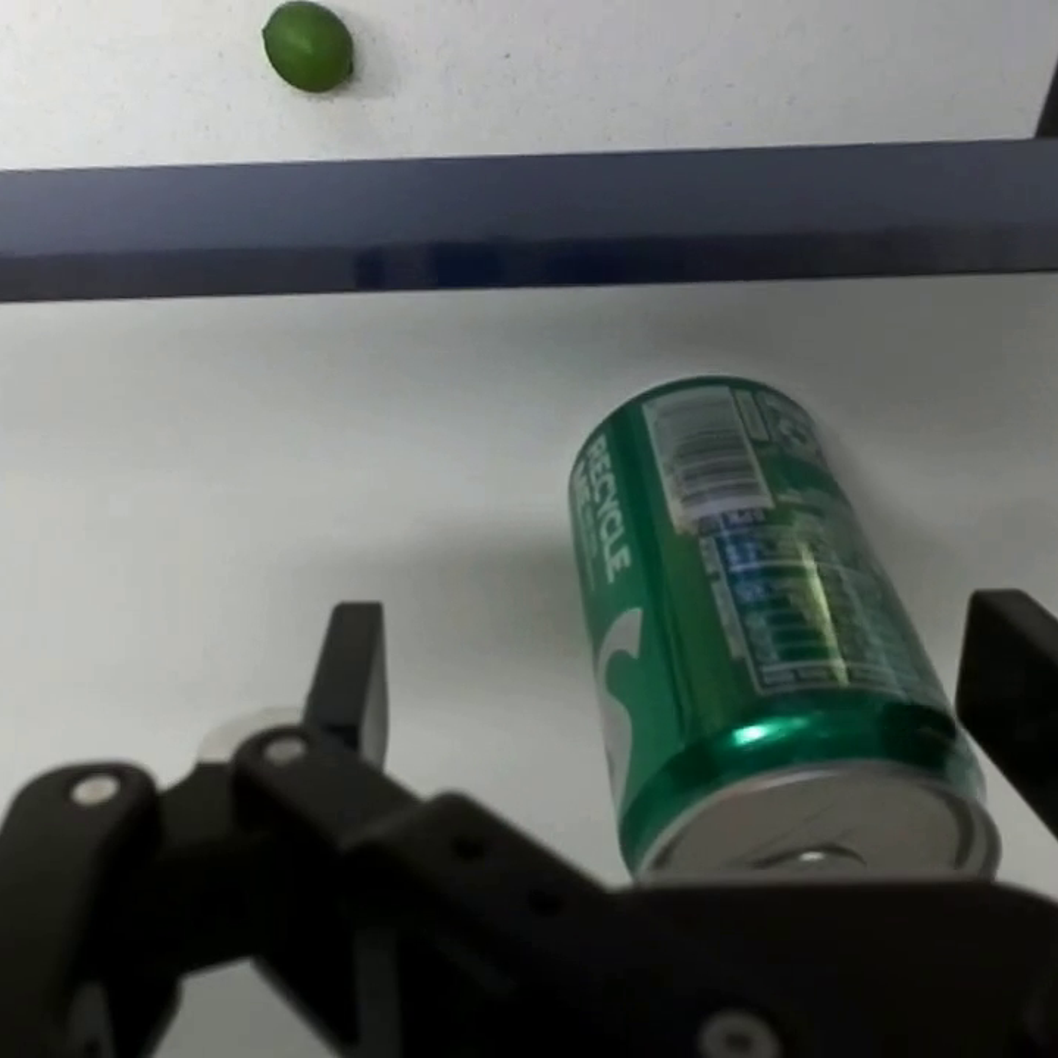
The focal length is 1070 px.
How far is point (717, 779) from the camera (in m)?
0.159
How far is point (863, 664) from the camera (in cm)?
16.7
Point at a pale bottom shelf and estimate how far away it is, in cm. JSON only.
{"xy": [6, 512], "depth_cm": 23.9}
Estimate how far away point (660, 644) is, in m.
0.180
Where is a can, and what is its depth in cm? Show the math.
Pixel: (720, 587)
Endpoints: (592, 665), (909, 616)
Span in pixels = √((909 − 592)² + (665 − 616)²) = 321 px
Physical span ≈ 5.4 cm
Distance from the camera = focal length × physical span ÷ span in pixels = 1070 × 5.4 ÷ 321 = 18.0 cm
